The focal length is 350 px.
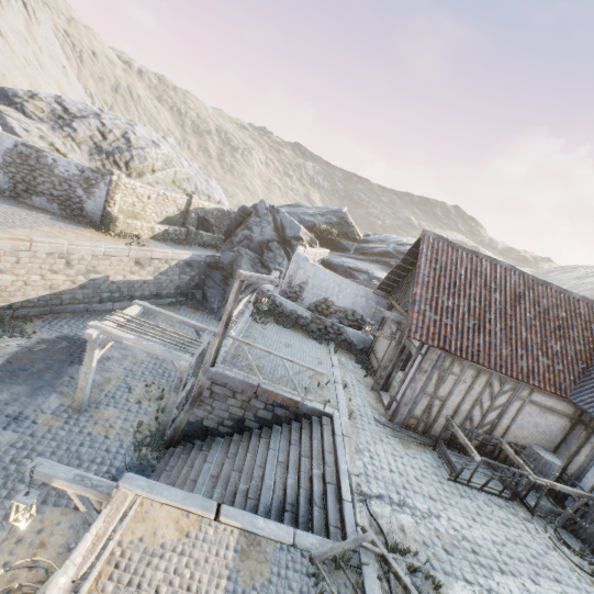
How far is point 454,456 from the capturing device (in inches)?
409

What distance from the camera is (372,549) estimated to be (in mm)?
6003

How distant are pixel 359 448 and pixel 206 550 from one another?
5.03 m

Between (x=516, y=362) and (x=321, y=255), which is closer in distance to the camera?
(x=516, y=362)

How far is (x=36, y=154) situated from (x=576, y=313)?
25525mm

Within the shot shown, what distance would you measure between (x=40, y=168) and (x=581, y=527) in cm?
2660

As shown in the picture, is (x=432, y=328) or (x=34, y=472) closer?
(x=34, y=472)

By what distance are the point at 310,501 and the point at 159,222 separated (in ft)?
68.3

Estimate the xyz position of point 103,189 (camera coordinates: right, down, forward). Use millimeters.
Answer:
(-10523, -5813, 19628)

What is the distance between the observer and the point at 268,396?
10.3 metres

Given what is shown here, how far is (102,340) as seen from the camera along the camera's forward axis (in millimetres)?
10539

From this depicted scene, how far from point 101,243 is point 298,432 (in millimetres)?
13480

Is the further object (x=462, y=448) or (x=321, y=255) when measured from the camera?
(x=321, y=255)

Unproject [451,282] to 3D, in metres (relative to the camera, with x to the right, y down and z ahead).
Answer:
(5.09, -0.44, 11.52)

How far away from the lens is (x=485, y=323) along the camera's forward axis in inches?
433

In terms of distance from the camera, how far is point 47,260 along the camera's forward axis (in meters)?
15.0

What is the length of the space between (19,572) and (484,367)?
12097 millimetres

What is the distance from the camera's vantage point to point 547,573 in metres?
7.27

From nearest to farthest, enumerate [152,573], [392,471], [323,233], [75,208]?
[152,573] < [392,471] < [75,208] < [323,233]

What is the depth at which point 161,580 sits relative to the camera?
452 centimetres

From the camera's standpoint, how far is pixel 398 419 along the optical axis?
35.8 feet

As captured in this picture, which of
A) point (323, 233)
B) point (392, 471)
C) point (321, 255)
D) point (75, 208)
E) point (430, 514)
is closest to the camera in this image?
point (430, 514)

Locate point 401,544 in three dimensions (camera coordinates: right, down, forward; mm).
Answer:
(2037, 4820, 6562)
